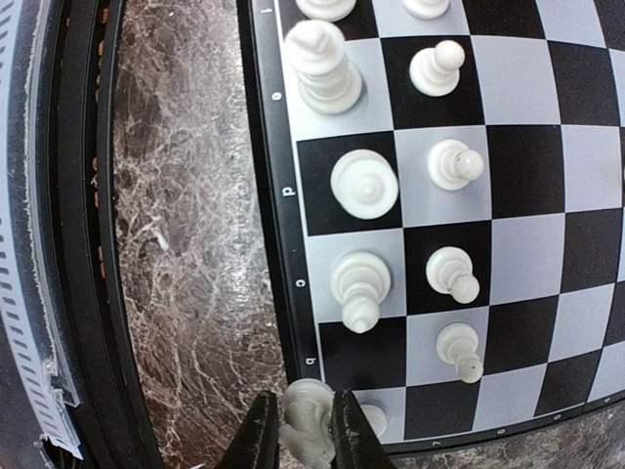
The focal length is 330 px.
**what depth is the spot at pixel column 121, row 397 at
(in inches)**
6.5 inches

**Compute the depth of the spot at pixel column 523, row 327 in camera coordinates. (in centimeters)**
10.6 centimeters

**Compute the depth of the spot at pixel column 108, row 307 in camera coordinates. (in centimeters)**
15.3 centimeters

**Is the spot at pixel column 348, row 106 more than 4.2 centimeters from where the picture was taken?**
yes

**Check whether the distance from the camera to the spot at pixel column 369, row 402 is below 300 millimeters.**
yes

